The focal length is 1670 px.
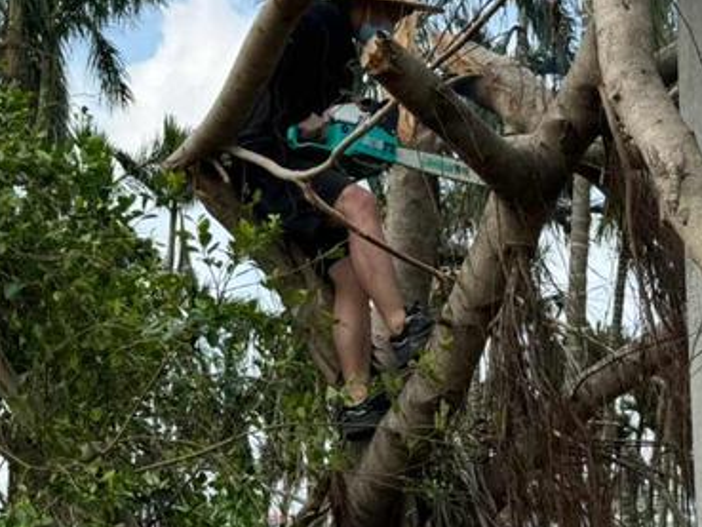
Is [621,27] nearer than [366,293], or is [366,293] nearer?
[621,27]

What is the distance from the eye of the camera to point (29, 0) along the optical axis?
15.0 meters

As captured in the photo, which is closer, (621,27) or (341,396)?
(621,27)

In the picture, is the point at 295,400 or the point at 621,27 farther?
the point at 295,400

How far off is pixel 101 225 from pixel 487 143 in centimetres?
134

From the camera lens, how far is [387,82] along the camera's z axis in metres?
4.47

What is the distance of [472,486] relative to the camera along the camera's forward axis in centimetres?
559

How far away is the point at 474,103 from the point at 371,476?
84.2 inches

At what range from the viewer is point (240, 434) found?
17.1 ft

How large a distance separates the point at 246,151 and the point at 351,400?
3.11 ft

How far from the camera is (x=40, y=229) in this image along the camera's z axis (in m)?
5.29

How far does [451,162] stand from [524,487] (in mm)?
1238

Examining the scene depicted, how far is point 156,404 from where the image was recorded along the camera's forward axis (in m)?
5.34

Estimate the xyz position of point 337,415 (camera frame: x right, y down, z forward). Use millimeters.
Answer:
(-46, 522, 5757)

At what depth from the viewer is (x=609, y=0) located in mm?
4473

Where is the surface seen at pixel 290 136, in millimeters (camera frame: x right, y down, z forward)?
(-213, -446, 5839)

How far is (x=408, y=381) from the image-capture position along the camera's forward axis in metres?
5.47

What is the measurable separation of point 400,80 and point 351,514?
1.89m

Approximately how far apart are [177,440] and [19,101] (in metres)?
1.28

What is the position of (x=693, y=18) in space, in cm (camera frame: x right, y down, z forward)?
(88, -63, 426)

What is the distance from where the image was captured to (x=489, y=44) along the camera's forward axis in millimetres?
6118
